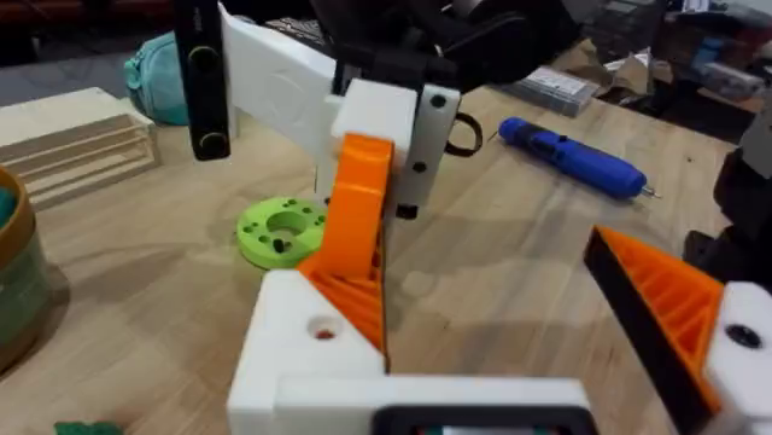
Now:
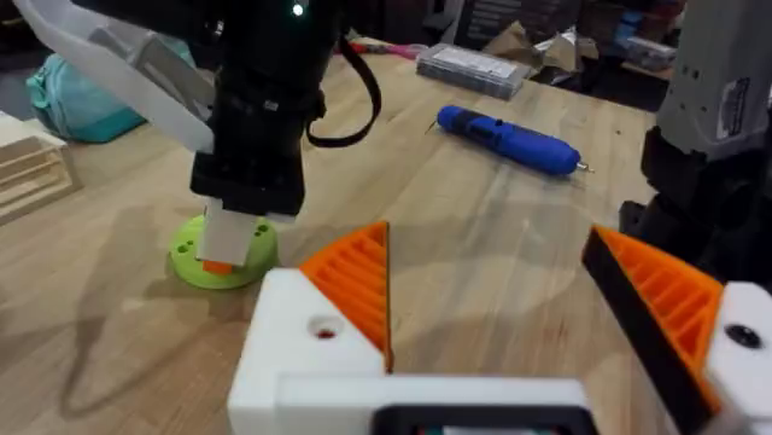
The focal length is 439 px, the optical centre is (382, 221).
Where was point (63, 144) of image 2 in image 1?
[150, 123]
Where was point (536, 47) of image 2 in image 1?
[606, 66]
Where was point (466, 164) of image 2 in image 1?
[525, 177]
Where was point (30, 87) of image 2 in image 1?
[127, 69]
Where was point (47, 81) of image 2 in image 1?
[142, 65]
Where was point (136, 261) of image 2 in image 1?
[204, 237]
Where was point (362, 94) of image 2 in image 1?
hidden
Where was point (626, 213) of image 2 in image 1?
[691, 242]
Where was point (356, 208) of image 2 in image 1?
hidden
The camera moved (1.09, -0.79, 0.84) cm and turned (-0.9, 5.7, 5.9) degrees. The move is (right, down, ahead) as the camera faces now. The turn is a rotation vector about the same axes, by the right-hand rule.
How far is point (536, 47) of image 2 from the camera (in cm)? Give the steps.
Match in image 1: (606, 66)
Lens distortion: small
Corrected for the turn = (606, 66) rotated by (0.9, -5.7, -5.9) degrees = (538, 46)
Parallax in x = 538 − 536 = 2 px, too small to triangulate
Depth by eye ≈ 149.9 cm
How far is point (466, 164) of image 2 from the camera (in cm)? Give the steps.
Match in image 1: (525, 177)
Lens distortion: small
Corrected for the turn = (525, 177) rotated by (0.9, -5.7, -5.9) degrees = (473, 159)
Parallax in x = 473 − 466 = 7 px, too small to triangulate
Depth by eye ≈ 58.7 cm
